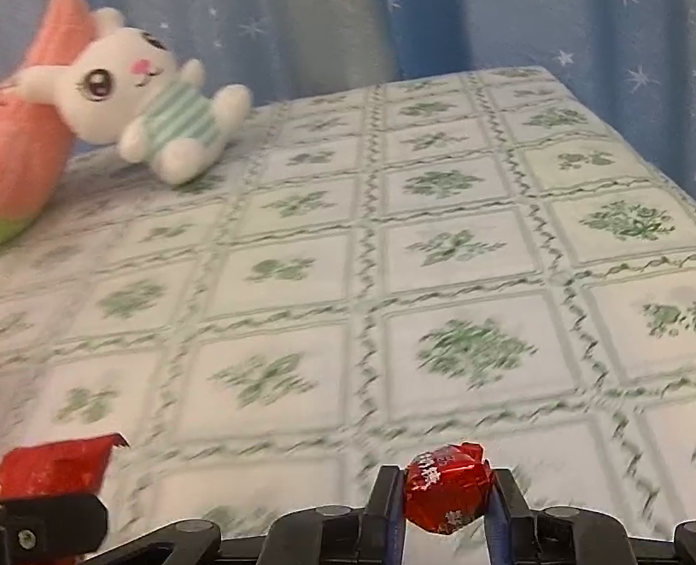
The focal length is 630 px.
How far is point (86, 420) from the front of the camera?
0.304 meters

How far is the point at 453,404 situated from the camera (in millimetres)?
263

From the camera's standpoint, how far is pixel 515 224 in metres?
0.366

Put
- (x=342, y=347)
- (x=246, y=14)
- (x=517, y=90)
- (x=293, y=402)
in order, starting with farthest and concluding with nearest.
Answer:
(x=246, y=14)
(x=517, y=90)
(x=342, y=347)
(x=293, y=402)

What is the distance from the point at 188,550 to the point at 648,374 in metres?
0.224

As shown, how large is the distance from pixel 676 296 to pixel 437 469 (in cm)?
21.4

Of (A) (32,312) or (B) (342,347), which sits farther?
(A) (32,312)

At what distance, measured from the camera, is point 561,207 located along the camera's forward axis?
14.64 inches

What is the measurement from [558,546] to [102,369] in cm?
30.0

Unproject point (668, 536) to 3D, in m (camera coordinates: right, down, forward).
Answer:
(0.106, 0.086, 0.183)

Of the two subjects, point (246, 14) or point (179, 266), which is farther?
point (246, 14)

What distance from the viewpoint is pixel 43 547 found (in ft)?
0.501

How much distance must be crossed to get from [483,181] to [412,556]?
0.928 feet

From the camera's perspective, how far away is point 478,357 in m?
0.283

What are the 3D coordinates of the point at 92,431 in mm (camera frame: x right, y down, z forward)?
(-130, 71, 297)

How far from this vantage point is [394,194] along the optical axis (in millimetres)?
435

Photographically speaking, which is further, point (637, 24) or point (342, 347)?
point (637, 24)

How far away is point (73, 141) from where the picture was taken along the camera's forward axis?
557 millimetres

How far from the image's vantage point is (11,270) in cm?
48.5

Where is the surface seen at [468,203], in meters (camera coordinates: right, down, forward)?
(0.076, -0.051, 0.400)

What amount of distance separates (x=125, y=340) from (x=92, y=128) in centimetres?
23.2

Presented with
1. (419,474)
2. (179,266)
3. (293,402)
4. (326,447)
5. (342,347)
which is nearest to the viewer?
(419,474)

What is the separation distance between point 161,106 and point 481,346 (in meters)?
0.365
